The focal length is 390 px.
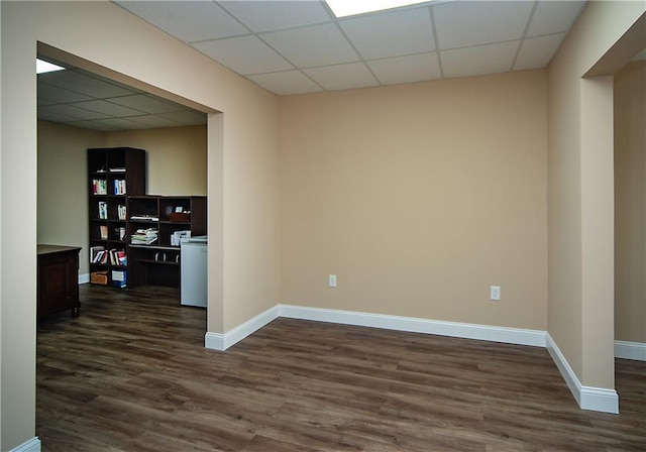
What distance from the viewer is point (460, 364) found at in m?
3.07

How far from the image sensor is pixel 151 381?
110 inches

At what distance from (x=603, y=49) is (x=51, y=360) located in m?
4.28

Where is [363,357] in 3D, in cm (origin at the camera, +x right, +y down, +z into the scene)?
(33, 108, 322)

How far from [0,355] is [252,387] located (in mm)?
1470

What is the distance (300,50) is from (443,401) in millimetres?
2670

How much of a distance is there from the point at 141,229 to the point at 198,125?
181 cm

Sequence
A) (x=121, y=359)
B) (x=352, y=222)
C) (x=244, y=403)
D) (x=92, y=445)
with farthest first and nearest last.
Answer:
(x=352, y=222) → (x=121, y=359) → (x=244, y=403) → (x=92, y=445)

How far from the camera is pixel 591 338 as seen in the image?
2.38 metres

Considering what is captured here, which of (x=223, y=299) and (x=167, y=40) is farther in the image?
(x=223, y=299)

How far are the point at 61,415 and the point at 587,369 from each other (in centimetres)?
318

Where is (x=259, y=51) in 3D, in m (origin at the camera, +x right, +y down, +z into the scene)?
(-0.48, -1.33, 3.01)

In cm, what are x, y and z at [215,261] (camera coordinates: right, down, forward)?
(-94, 31, 343)

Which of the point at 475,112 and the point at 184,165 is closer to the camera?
the point at 475,112

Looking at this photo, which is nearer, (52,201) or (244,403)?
(244,403)

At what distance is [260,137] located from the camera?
13.0 ft

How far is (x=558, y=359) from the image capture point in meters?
2.97

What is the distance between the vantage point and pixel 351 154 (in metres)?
4.04

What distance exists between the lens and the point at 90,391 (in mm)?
2639

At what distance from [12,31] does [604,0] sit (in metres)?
2.84

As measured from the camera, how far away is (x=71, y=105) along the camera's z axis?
15.4ft

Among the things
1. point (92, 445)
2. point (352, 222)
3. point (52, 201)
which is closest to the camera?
point (92, 445)

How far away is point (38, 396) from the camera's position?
8.46 ft
